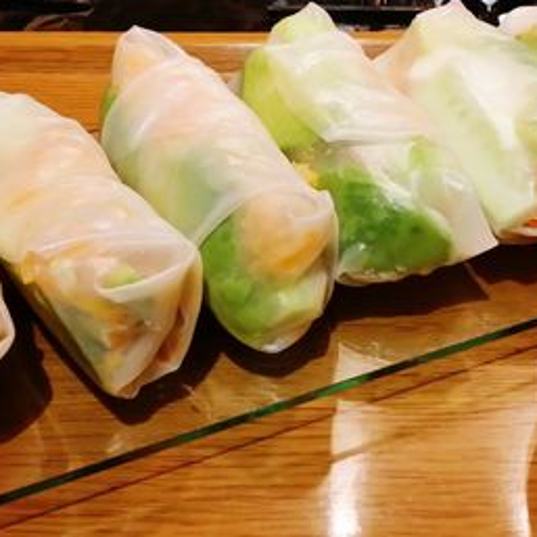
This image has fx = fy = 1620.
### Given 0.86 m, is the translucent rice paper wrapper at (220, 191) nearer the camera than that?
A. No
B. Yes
B. Yes

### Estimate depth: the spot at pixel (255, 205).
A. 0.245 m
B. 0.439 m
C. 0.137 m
B. 0.439 m

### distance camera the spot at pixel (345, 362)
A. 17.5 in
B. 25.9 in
A. 17.5 in

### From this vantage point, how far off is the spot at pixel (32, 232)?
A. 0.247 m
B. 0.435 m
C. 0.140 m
B. 0.435 m

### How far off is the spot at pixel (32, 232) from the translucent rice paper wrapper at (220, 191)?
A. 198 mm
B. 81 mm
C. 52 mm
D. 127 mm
C. 52 mm

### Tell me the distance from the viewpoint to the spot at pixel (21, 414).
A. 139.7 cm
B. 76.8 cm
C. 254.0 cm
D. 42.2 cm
D. 42.2 cm

